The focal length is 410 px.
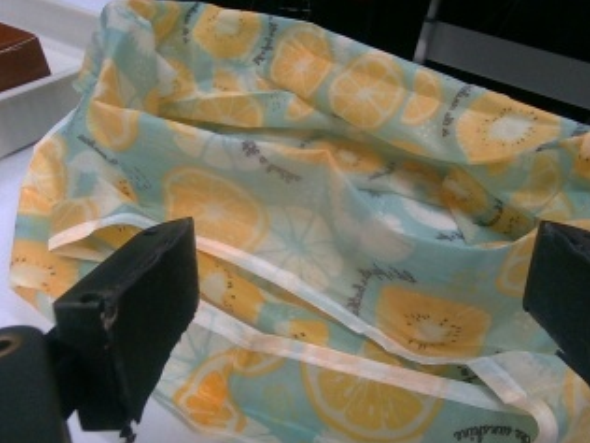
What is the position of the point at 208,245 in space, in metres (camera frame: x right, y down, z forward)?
(-0.038, 0.011, 0.181)

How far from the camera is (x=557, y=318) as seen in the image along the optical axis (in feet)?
0.262

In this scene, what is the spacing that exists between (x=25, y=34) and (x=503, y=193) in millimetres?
282

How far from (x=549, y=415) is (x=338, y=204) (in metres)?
0.097

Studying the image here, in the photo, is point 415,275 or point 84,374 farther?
point 415,275

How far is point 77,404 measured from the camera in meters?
0.066

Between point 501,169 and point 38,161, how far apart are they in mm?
237

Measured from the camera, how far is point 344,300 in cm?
16.9

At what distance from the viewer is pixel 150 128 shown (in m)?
0.157

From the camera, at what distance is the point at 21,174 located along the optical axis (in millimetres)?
244

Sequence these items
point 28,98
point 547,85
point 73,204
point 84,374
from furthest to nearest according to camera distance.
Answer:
point 547,85 → point 28,98 → point 73,204 → point 84,374

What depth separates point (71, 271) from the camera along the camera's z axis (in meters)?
0.187

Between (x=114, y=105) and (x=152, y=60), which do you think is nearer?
(x=114, y=105)

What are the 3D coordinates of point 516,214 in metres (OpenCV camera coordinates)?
(0.115, -0.004, 0.203)

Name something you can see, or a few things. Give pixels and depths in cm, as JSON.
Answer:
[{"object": "bag", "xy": [365, 212], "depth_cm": 13.2}]

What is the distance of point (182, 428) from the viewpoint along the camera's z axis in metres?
0.149

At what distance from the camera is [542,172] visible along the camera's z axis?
7.25 inches

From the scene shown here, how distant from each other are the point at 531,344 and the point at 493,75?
5.701 ft
